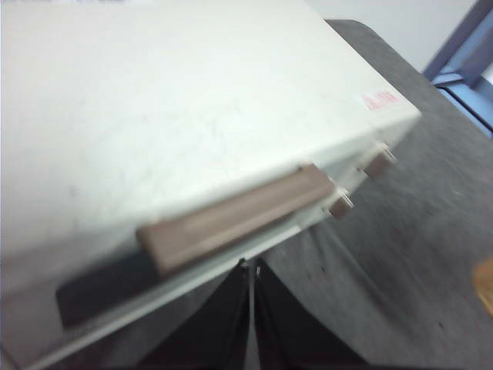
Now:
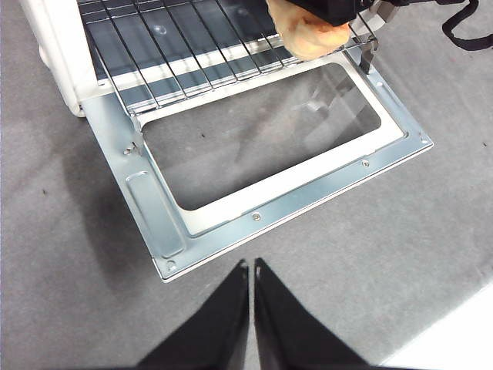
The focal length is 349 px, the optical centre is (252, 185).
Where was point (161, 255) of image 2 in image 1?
out of view
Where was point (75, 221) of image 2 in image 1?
out of view
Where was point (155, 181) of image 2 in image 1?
out of view
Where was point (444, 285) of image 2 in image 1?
out of view
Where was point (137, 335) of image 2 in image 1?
out of view
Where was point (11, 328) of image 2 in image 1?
out of view
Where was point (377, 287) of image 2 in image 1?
out of view
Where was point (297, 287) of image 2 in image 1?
out of view
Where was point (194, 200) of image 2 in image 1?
out of view
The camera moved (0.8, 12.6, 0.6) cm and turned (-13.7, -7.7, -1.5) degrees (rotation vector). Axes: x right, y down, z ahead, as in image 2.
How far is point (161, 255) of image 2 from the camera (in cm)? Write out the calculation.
In image 1: out of view, so can't triangulate
Depth ≈ 25.0 cm
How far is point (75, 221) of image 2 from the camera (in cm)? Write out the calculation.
In image 1: out of view, so can't triangulate
Depth ≈ 28.8 cm
